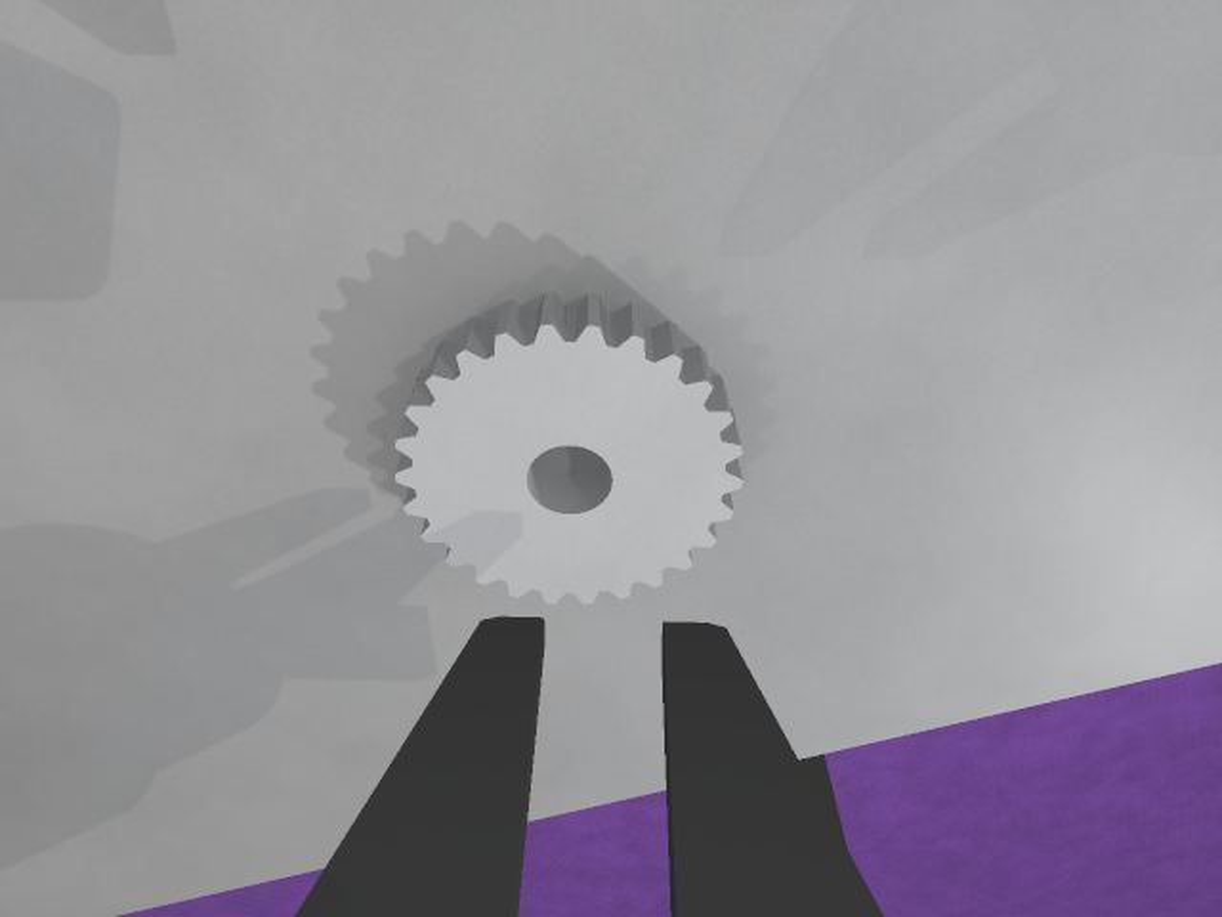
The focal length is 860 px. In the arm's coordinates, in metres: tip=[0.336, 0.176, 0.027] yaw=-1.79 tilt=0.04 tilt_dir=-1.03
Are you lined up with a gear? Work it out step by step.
Gear: pixel (581, 404)
Spot straight below the gripper: (602, 441)
Gap right in the picture ≈ -0.004 m
Gap up in the picture ≈ 0.007 m
Picture right, in the arm's axes = (cos(yaw), sin(yaw)) = (cos(-1.79), sin(-1.79)) = (-0.217, -0.976)
Picture up, in the arm's axes = (-sin(yaw), cos(yaw)) = (0.976, -0.217)
Move = gap right * picture right + gap up * picture up = -0.004 * (-0.217, -0.976) + 0.007 * (0.976, -0.217) = (0.008, 0.002) m
Target = tip + move = (0.336, 0.176) + (0.008, 0.002) = (0.344, 0.178) m
Length of the move = sqrt(0.008^2 + 0.002^2) = 0.008 m
Lined up (within 0.02 m)? 0.008 < 0.02, so yes
